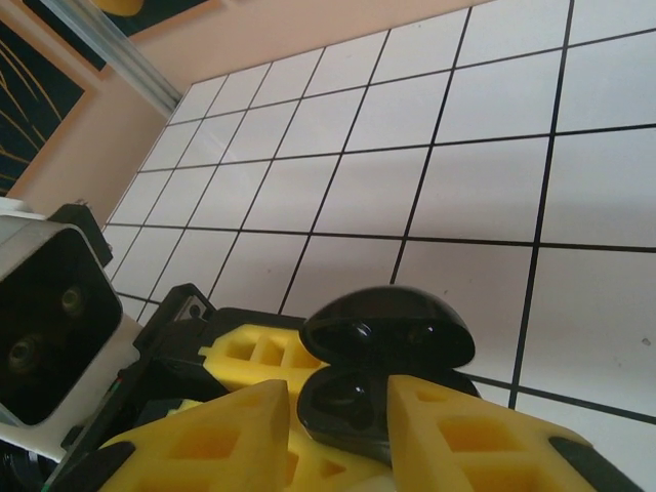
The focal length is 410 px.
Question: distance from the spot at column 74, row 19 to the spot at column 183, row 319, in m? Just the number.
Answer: 0.711

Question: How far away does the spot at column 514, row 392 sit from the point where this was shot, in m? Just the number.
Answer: 0.244

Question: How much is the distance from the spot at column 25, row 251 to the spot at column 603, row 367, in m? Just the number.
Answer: 0.273

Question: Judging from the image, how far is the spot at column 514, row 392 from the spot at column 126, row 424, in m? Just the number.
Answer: 0.214

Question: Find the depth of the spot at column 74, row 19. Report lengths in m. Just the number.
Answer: 0.636

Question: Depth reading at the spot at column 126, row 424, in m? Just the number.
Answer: 0.130

